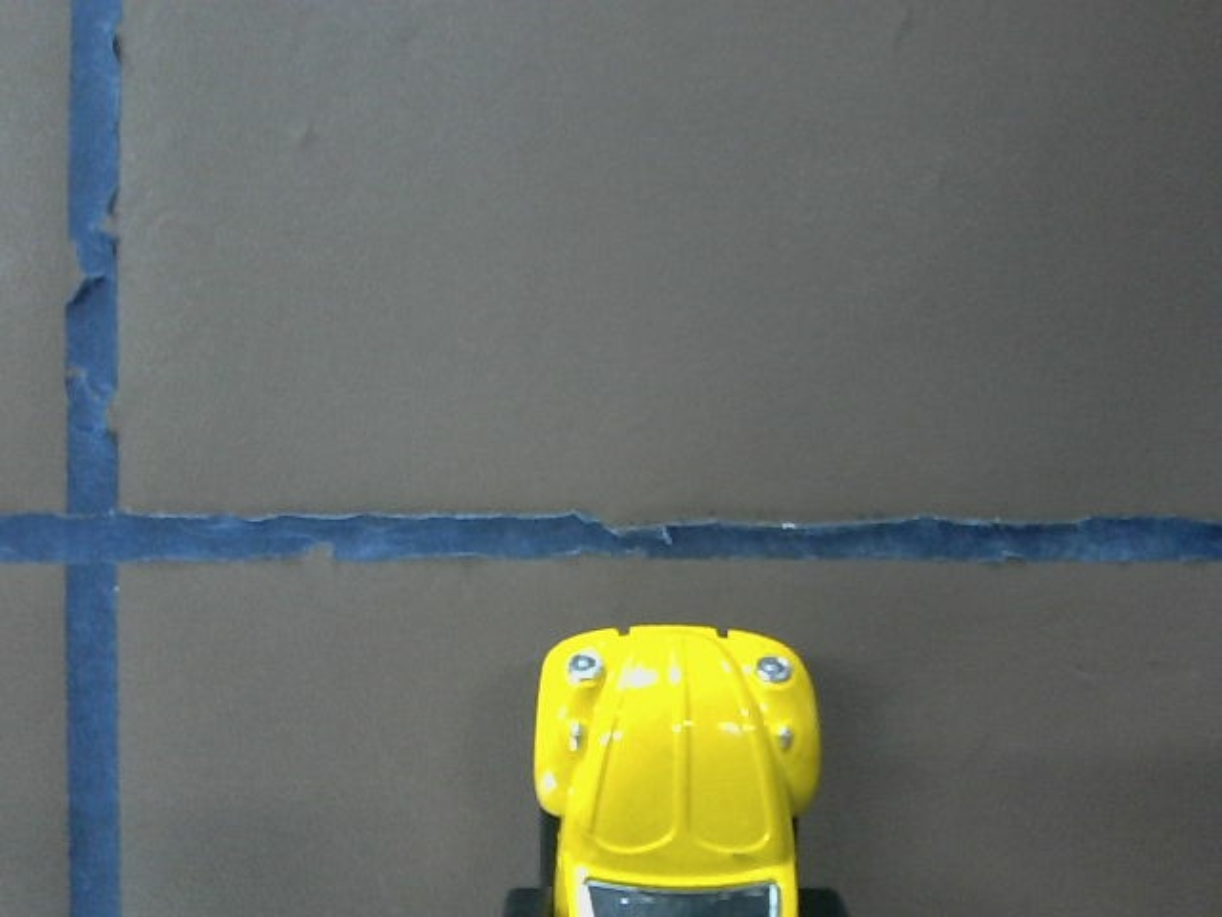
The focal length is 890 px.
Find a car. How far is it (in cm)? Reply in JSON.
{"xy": [676, 730], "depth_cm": 15.0}
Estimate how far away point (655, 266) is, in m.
0.186
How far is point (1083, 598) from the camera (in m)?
0.191
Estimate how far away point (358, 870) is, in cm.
18.1
